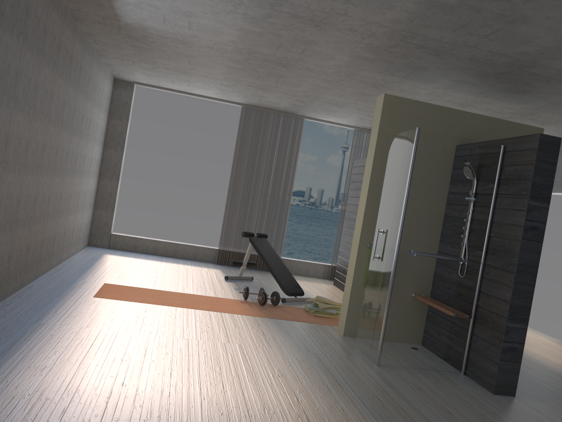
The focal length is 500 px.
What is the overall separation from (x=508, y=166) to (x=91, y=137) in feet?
17.7

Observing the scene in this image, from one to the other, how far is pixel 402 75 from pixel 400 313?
8.13 feet

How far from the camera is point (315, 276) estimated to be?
29.3ft

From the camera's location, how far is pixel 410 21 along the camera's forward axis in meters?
3.76

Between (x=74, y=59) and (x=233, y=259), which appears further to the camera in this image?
(x=233, y=259)

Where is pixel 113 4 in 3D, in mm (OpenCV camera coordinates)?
(-1512, -1868, 4508)

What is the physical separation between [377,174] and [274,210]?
374 centimetres

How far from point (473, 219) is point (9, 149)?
12.8 feet

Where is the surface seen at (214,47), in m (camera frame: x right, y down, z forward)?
(-0.72, -1.75, 5.35)

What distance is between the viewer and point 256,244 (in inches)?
273

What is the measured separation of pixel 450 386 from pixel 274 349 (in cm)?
148

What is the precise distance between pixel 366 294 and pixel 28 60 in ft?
11.7

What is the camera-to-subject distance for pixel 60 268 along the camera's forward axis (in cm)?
612

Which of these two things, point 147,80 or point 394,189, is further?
point 147,80

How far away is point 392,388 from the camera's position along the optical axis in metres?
3.79

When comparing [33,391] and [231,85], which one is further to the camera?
[231,85]

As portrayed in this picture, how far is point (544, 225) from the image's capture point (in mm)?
4042

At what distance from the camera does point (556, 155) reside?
13.2 ft

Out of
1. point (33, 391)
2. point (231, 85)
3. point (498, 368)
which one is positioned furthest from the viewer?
point (231, 85)

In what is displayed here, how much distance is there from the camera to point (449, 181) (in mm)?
4314

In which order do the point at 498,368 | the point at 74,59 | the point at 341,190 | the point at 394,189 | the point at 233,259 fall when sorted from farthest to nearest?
the point at 341,190, the point at 233,259, the point at 74,59, the point at 394,189, the point at 498,368

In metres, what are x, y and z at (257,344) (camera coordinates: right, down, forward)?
(-0.21, 1.16, 4.34)

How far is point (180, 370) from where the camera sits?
3441 mm
